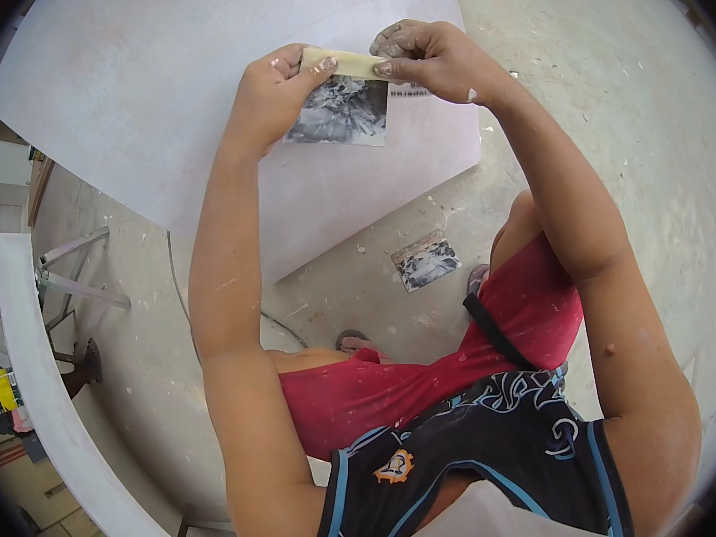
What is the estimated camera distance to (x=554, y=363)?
1.029 ft

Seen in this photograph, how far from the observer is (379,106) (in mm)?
242

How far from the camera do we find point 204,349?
224 millimetres

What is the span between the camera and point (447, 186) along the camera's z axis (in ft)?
1.992

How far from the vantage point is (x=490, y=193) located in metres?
0.588

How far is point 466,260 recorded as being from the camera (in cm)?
61.0

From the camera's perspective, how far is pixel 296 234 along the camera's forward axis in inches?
21.05

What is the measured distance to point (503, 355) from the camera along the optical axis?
1.043 feet
